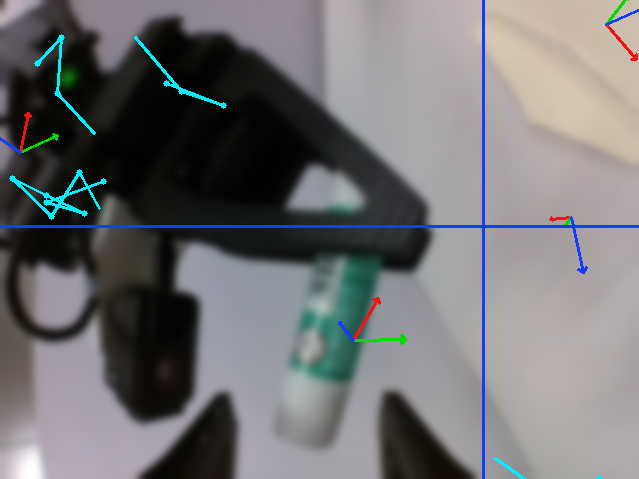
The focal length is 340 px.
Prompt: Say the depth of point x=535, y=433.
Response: Its depth is about 382 millimetres.

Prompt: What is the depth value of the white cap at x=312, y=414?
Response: Close to 84 millimetres.

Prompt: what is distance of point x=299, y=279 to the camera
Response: 738 millimetres.

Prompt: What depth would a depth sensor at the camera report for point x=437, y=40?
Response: Somewhere near 366 millimetres.

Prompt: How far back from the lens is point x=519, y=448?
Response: 428 millimetres from the camera.

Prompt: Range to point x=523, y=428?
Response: Approximately 410 millimetres.

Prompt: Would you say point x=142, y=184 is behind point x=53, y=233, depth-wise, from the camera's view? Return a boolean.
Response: false

